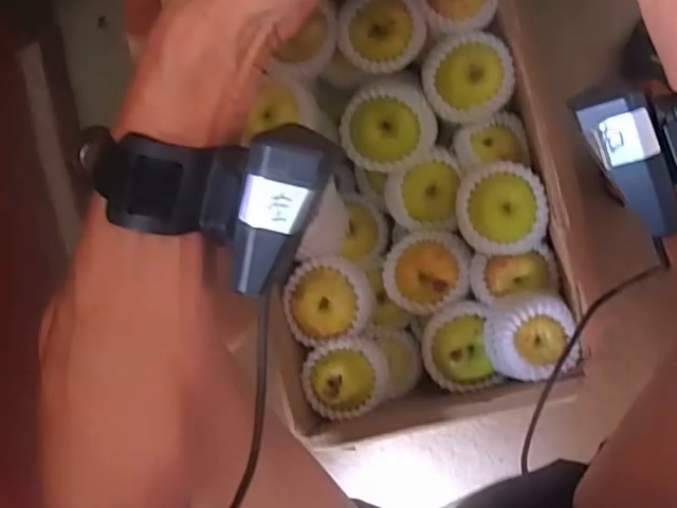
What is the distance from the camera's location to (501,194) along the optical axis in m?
0.528

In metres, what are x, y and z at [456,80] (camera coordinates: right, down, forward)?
(0.096, -0.152, 0.545)

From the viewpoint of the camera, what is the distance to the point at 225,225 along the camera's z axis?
263 mm

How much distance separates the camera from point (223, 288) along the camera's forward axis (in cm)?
29.3

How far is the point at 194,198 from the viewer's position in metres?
0.258

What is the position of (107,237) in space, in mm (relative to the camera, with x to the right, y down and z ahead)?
(-94, -10, 253)

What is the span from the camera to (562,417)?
0.740 meters

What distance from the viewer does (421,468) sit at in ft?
2.546

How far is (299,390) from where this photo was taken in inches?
23.00

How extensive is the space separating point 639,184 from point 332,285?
37.3cm

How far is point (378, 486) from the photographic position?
0.787 meters

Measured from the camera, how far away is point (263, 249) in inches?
10.57

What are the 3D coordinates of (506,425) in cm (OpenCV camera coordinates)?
(20.0, 20.6, 74.2)
